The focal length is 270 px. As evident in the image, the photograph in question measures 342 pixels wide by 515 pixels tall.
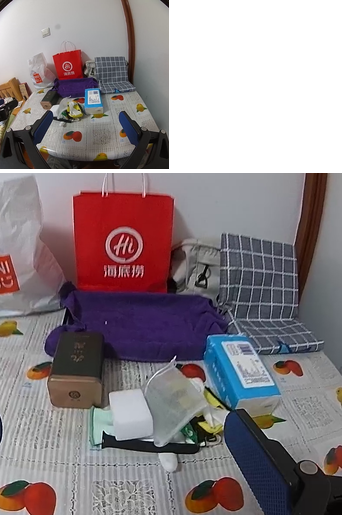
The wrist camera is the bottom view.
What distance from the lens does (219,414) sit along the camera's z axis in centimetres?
36.1

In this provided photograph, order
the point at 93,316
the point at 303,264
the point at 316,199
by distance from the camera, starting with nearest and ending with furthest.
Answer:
the point at 93,316
the point at 316,199
the point at 303,264

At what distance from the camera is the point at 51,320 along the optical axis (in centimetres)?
55.9

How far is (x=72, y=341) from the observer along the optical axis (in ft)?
1.386

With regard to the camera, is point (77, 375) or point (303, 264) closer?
point (77, 375)

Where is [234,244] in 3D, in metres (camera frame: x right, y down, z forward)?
(0.162, -0.233, 0.600)

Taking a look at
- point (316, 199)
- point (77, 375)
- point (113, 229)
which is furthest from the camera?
point (316, 199)

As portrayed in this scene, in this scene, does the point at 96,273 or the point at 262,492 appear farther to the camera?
the point at 96,273

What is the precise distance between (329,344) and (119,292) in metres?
0.667

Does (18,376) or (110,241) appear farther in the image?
(110,241)

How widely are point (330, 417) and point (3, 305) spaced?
0.743 m

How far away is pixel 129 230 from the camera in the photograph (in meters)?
0.556

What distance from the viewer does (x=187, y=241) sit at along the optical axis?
0.633 m

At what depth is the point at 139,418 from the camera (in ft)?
1.099

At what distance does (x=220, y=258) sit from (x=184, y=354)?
265 millimetres

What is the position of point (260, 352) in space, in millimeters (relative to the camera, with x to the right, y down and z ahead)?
(199, 19, 570)

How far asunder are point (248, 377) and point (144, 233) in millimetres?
382

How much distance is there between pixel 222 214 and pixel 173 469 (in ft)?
2.204

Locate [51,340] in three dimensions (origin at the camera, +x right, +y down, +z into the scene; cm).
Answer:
(-22.0, -0.6, 45.9)

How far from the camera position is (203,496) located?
31.0 cm

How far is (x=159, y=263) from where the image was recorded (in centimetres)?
62.1

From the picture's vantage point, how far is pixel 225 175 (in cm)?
63.4

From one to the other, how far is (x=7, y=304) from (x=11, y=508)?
1.454ft
